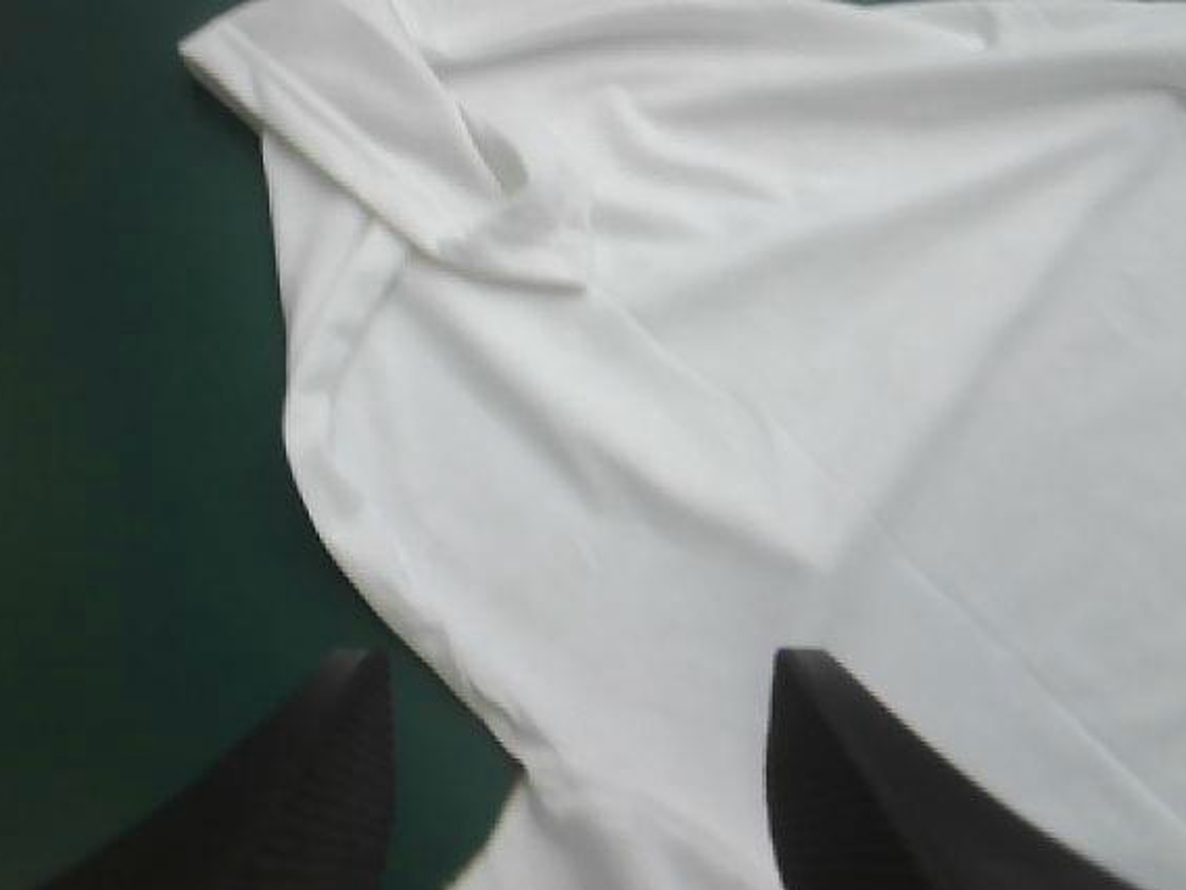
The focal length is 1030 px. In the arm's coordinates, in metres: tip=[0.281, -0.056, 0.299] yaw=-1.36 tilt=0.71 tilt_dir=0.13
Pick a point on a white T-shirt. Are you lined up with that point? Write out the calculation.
White T-shirt: at (727, 333)
Where the gripper would land, going straight down: (541, 783)
Gap right in the picture ≈ 0.072 m
Gap up in the picture ≈ 0.158 m
Picture right, in the arm's axes = (cos(yaw), sin(yaw)) = (cos(-1.36), sin(-1.36)) = (0.209, -0.978)
Picture up, in the arm's axes = (-sin(yaw), cos(yaw)) = (0.978, 0.209)
Move = gap right × picture right + gap up × picture up = 0.072 × (0.209, -0.978) + 0.158 × (0.978, 0.209) = (0.170, -0.037) m
New position = tip + move = (0.281, -0.056) + (0.170, -0.037) = (0.451, -0.093) m
Length of the move = √(0.170² + (-0.037)²) = 0.174 m
Lined up (within 0.02 m)? 0.174 ≥ 0.02, so no
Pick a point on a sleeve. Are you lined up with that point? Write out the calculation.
Sleeve: at (328, 74)
Where the gripper would land, going straight down: (541, 783)
Gap right in the picture ≈ -0.081 m
Gap up in the picture ≈ 0.274 m
Picture right, in the arm's axes = (cos(yaw), sin(yaw)) = (cos(-1.36), sin(-1.36)) = (0.209, -0.978)
Picture up, in the arm's axes = (-sin(yaw), cos(yaw)) = (0.978, 0.209)
Move = gap right × picture right + gap up × picture up = -0.081 × (0.209, -0.978) + 0.274 × (0.978, 0.209) = (0.251, 0.136) m
New position = tip + move = (0.281, -0.056) + (0.251, 0.136) = (0.532, 0.080) m
Length of the move = √(0.251² + 0.136²) = 0.285 m
Lined up (within 0.02 m)? 0.285 ≥ 0.02, so no
